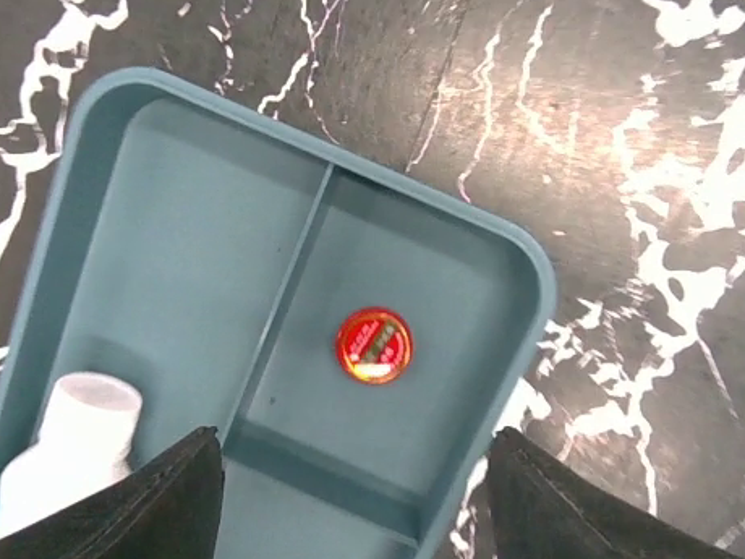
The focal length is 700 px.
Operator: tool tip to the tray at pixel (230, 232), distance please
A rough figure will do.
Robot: Measured at the fingertips, my distance to the tray is 12 cm.
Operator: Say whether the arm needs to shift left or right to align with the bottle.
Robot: To line up with the bottle, the gripper must shift left.
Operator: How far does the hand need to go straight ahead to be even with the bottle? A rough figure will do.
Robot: Counting only the direction the gripper points, the bottle is ahead of the jaw tips by 4 cm.
